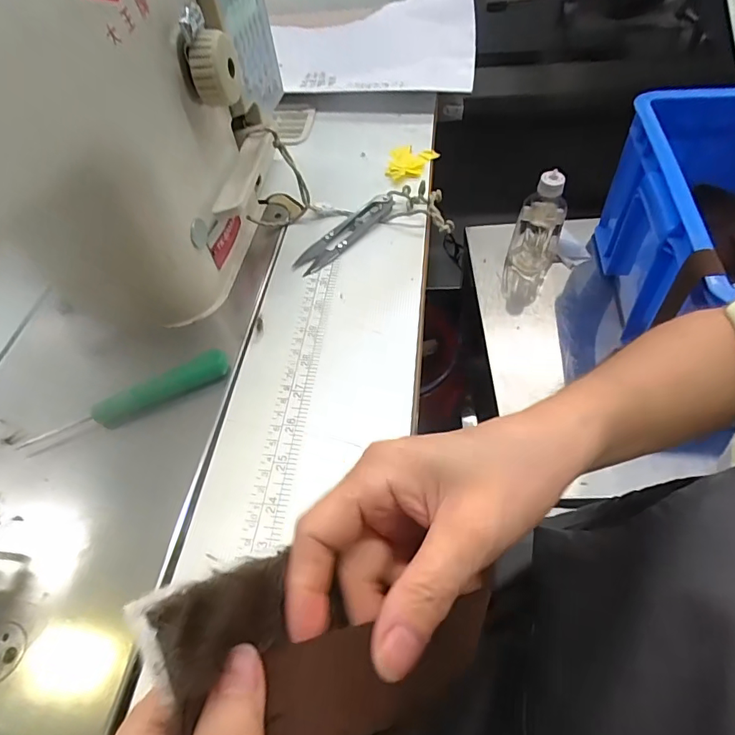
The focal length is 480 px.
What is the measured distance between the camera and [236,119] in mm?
379

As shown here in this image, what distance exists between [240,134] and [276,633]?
0.36 m

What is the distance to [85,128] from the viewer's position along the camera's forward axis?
0.26 m

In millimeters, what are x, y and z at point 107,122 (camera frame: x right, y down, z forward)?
(-141, -133, 261)

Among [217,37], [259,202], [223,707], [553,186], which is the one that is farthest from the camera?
[553,186]

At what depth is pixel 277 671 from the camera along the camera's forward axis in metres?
0.15

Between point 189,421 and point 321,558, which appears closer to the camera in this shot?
point 321,558

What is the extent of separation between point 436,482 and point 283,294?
0.24 meters

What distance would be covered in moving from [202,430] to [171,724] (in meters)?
0.20

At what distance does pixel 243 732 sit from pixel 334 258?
31.6 cm

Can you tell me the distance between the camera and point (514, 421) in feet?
0.64

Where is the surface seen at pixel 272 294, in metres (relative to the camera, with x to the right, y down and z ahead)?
(-0.073, -0.056, 0.370)

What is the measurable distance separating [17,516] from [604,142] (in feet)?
5.11

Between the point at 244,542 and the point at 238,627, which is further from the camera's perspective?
the point at 244,542

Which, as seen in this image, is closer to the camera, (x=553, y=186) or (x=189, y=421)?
(x=189, y=421)

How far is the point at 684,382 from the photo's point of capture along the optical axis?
0.26 metres

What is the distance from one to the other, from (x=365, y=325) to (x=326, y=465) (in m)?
0.12

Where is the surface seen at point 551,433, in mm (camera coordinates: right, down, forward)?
(72, 26, 190)

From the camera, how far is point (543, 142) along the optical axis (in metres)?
1.36

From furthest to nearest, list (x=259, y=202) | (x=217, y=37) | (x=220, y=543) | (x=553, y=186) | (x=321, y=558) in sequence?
(x=553, y=186) → (x=259, y=202) → (x=217, y=37) → (x=220, y=543) → (x=321, y=558)

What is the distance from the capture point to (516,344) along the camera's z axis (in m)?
0.74

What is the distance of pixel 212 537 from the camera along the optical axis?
263mm

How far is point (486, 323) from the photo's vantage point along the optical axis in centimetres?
70.8
